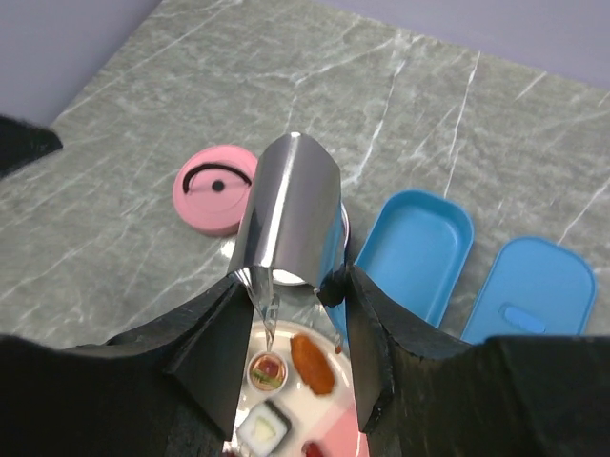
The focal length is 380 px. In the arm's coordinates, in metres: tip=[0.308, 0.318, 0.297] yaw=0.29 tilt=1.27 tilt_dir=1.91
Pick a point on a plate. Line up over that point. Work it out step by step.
Plate: pixel (325, 421)
Where the gripper would land: (298, 272)
Offset right in the image ≈ -0.022 m (measured in the arm's xy plane; from this camera angle, the point appears right of the landing spot)
Offset up in the image ≈ -0.077 m
Image right, in the arm's axes = (cos(yaw), sin(yaw)) = (cos(0.29), sin(0.29)) = (0.958, 0.286)
Image up, in the arm's axes = (-sin(yaw), cos(yaw)) = (-0.286, 0.958)
Move = offset right * image right + offset up * image up = -0.022 * (0.958, 0.286) + (-0.077) * (-0.286, 0.958) = (0.001, -0.080) m
Target = tip + move = (0.308, 0.318) + (0.001, -0.080) = (0.309, 0.238) m
Length of the move = sqrt(0.001^2 + (-0.080)^2) = 0.080 m
Lined up already (within 0.02 m)? 0.080 >= 0.02, so no
